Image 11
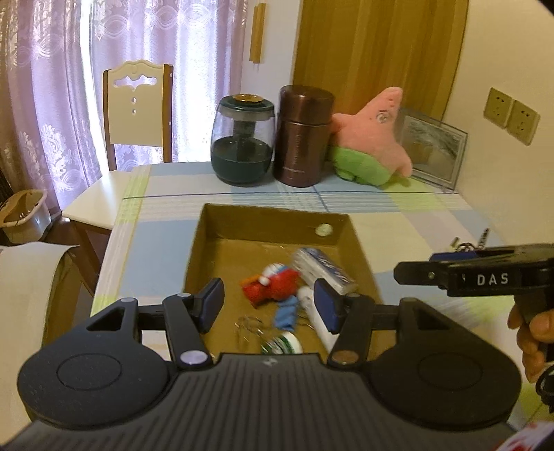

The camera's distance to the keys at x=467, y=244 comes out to 14 inches.
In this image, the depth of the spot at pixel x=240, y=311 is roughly 12 inches.
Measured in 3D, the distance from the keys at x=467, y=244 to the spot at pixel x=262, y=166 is 17 inches.
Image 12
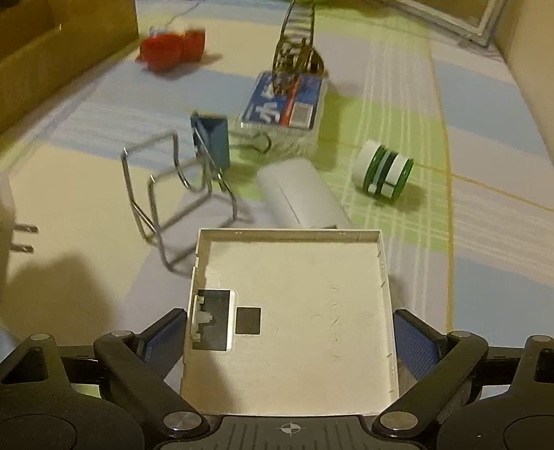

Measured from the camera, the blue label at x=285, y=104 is 10 inches away.
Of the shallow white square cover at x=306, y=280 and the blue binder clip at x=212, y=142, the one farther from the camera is the blue binder clip.
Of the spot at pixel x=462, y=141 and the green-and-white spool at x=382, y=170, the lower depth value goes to the green-and-white spool at x=382, y=170.
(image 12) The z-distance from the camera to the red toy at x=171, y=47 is 12 inches.
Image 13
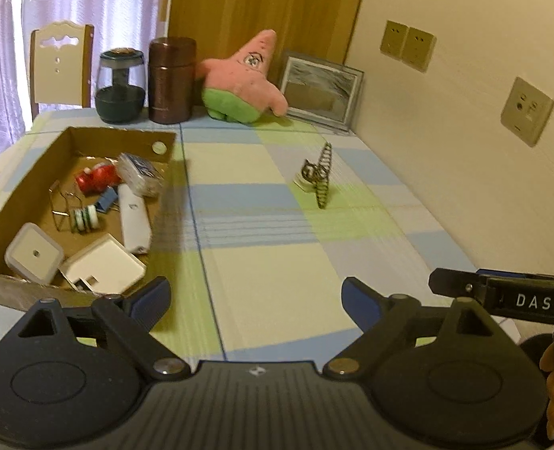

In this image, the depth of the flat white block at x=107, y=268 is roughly 13 inches.
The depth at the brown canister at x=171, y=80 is 22 inches.
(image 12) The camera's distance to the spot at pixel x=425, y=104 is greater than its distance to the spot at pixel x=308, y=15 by 2 inches.
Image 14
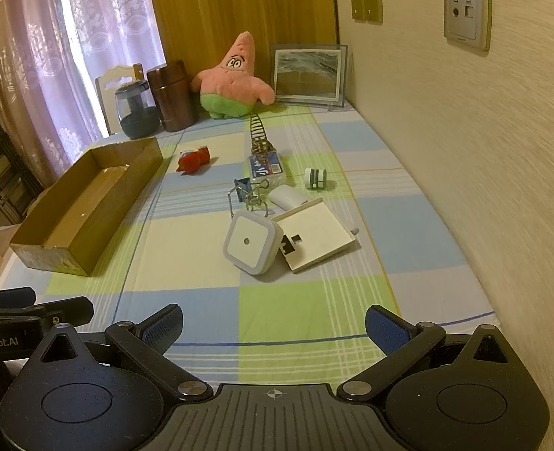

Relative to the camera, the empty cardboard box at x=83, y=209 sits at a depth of 20 inches.
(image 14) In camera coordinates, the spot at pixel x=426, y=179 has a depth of 16 inches.
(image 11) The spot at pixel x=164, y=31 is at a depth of 37 inches.
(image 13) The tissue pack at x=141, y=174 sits 16 inches from the camera.
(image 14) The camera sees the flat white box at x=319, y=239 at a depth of 14 inches.
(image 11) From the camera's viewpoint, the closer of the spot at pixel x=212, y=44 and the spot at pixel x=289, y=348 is the spot at pixel x=289, y=348.
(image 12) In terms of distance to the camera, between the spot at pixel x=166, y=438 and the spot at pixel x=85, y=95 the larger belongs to the spot at pixel x=85, y=95.
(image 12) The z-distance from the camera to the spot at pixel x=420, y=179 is 10 inches.
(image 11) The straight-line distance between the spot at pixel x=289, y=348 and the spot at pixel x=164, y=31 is 54 inches.
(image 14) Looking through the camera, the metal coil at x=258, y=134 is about 19 inches away.
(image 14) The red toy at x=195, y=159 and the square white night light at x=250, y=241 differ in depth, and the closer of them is the square white night light.
